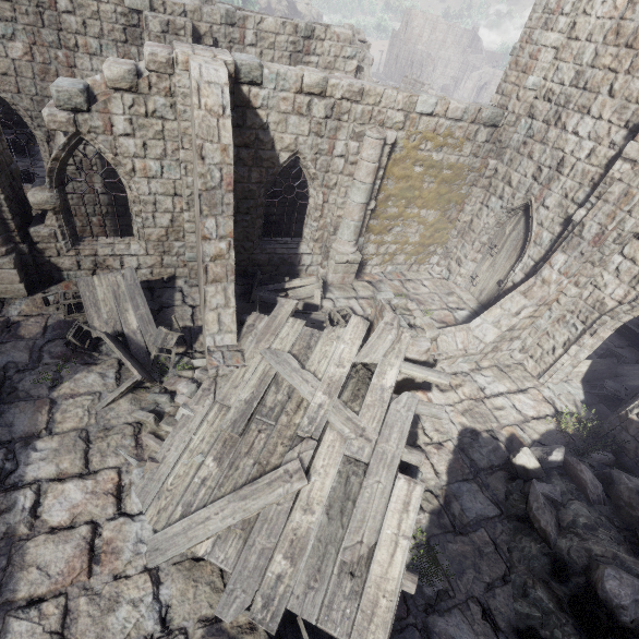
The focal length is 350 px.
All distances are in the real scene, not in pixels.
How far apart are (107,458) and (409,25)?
98279 mm

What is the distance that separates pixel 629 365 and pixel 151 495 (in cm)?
1496

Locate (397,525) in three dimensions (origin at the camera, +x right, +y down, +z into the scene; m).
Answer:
(1.25, 3.33, 5.63)

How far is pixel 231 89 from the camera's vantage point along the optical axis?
8293mm

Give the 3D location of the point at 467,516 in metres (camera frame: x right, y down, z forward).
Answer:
(3.11, 4.17, 7.41)

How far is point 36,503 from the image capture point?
5941 millimetres

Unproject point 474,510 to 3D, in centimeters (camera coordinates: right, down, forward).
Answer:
(333, 412, 753)

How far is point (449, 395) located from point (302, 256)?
6625 mm

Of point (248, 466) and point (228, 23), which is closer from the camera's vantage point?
point (248, 466)

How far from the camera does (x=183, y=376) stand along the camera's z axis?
8.49 metres

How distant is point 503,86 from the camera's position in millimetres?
11549

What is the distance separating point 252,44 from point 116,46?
403 centimetres

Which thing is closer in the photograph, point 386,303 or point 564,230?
point 386,303

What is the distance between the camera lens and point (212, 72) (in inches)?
276

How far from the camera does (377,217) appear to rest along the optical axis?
1239 centimetres

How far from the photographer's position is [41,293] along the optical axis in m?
9.62

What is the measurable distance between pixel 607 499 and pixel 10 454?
40.3 ft

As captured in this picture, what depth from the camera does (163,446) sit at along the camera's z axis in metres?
6.91

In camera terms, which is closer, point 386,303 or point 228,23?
point 386,303

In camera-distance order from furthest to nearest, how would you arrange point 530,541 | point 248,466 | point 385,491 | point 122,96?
point 122,96
point 530,541
point 248,466
point 385,491

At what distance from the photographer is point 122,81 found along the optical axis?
25.1 feet

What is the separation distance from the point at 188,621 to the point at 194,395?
390 cm

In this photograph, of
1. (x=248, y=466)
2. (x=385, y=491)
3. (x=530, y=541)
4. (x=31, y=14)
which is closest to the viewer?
(x=385, y=491)
